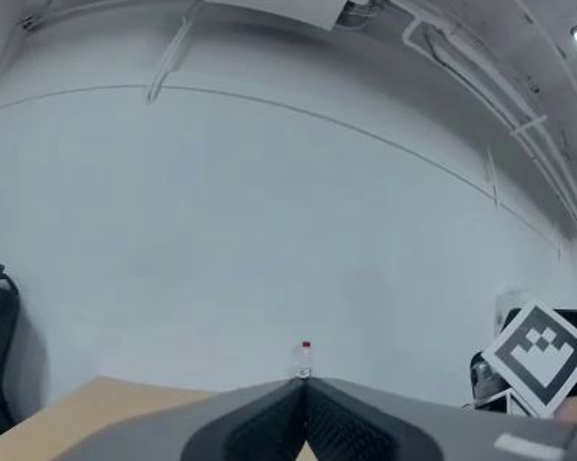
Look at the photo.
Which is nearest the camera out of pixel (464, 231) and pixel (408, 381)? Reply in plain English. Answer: Going with pixel (408, 381).
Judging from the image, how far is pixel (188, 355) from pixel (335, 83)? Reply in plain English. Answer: It comes to 173.2 centimetres.
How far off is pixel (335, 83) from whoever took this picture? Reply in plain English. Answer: The camera is 134.4 centimetres from pixel (335, 83).
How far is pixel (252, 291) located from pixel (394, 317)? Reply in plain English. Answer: ~71.0 centimetres
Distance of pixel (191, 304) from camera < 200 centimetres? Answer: Yes.
